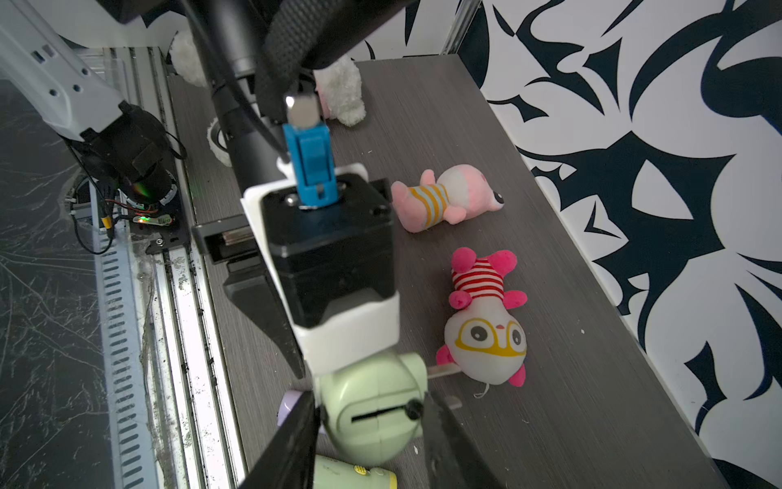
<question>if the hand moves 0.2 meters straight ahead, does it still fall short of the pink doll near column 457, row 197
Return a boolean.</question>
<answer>True</answer>
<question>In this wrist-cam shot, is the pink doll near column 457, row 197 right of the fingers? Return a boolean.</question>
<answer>True</answer>
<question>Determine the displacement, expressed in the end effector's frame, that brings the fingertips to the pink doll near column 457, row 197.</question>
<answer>Right 0.136 meters / down 0.052 meters / forward 0.397 meters</answer>
